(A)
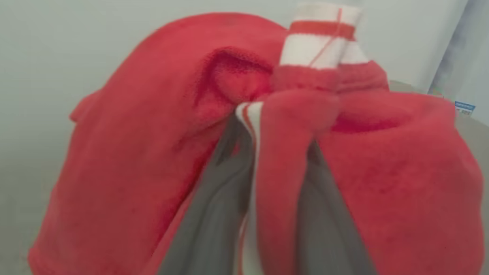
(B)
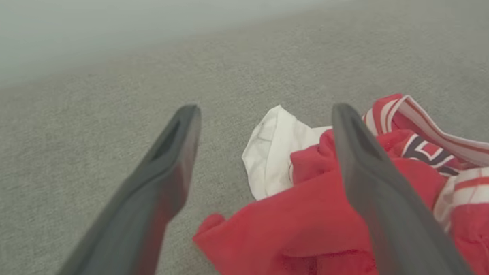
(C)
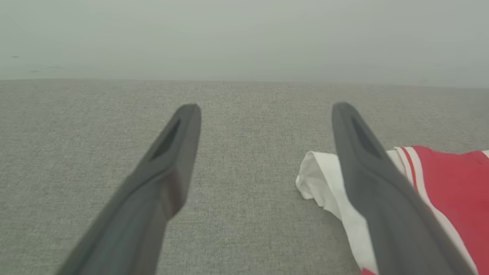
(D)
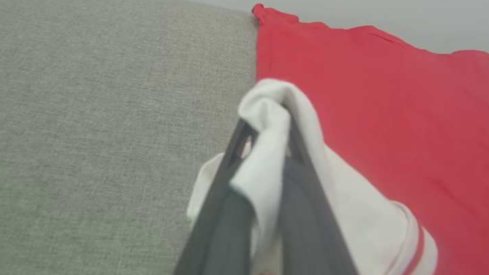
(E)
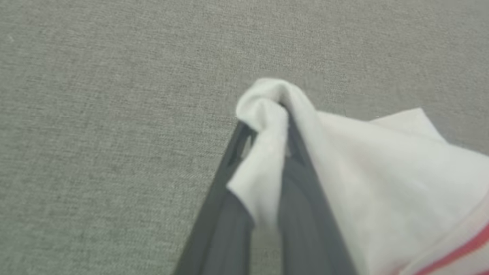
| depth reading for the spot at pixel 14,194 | 15.5 centimetres |
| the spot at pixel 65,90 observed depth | 18.3 centimetres |
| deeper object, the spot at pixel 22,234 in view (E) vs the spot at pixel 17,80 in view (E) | The spot at pixel 17,80 in view (E) |
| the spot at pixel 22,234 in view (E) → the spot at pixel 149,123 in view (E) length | 6.9 centimetres |
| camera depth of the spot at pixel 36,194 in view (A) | 33.1 centimetres |
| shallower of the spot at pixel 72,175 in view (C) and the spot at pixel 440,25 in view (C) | The spot at pixel 72,175 in view (C) |
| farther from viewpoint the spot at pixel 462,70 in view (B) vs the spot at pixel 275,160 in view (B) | The spot at pixel 462,70 in view (B) |
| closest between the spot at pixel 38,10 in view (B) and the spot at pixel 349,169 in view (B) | The spot at pixel 349,169 in view (B) |
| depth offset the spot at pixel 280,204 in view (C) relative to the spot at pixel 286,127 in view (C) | -7.9 centimetres |
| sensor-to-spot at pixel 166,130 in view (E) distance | 17.7 centimetres |
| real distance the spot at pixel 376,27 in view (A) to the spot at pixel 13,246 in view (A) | 77.2 centimetres |
